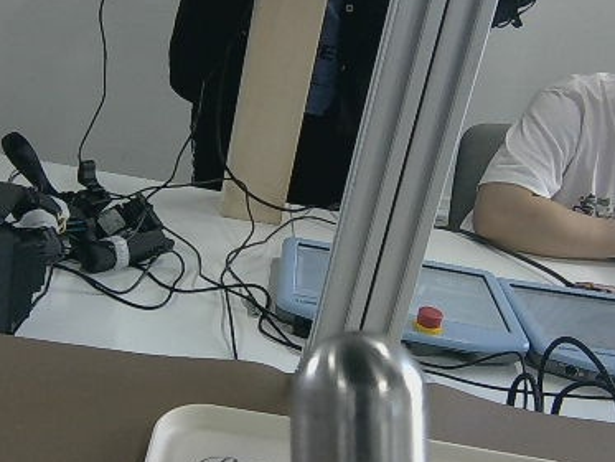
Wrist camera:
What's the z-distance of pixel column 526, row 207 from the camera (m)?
1.27
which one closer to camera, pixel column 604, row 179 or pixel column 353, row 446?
pixel column 353, row 446
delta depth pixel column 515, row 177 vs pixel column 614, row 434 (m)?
0.69
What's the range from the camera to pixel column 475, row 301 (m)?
0.98
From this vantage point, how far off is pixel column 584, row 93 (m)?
1.33
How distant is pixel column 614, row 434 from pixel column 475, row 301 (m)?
0.37
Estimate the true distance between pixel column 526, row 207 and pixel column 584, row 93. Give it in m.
0.24
